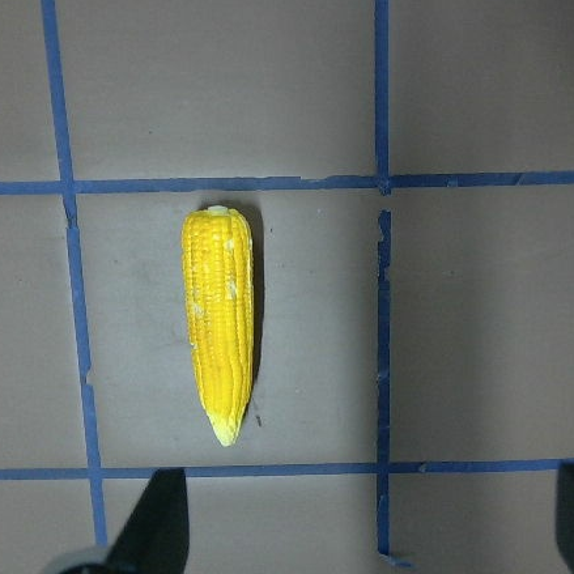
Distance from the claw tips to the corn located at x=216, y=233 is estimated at 282 millimetres.
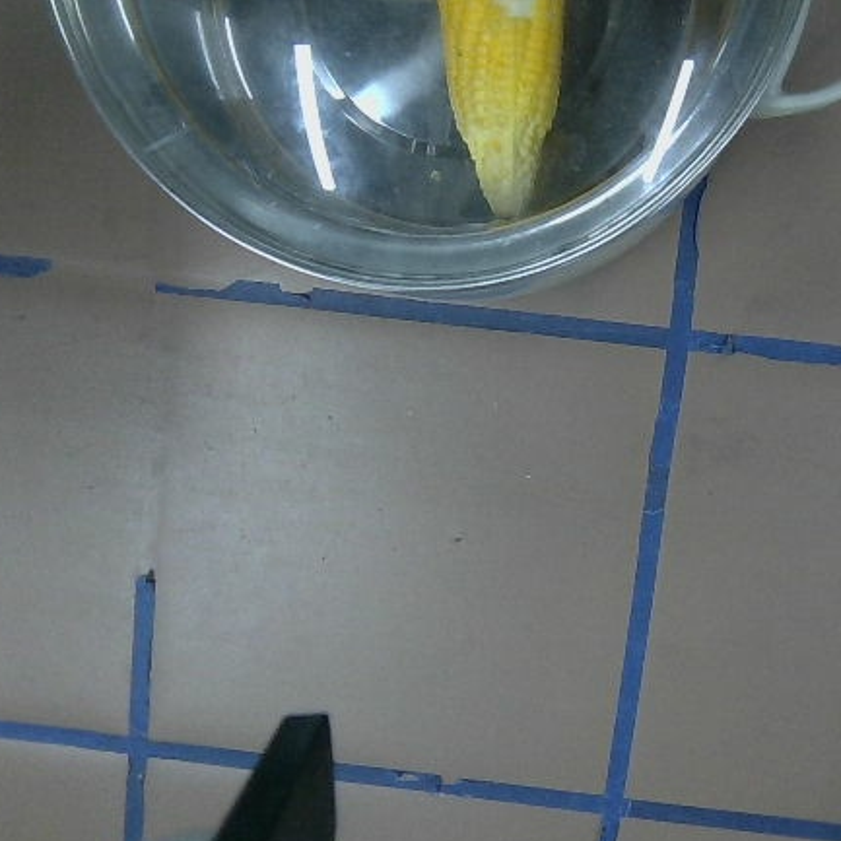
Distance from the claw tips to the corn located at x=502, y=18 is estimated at 251 millimetres.
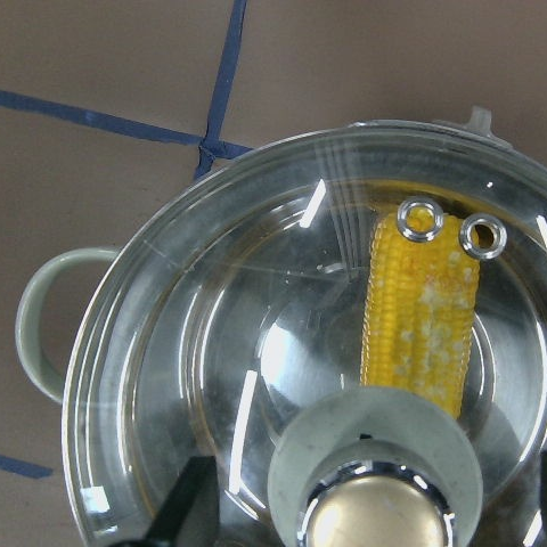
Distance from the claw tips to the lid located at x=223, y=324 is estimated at 146 millimetres.
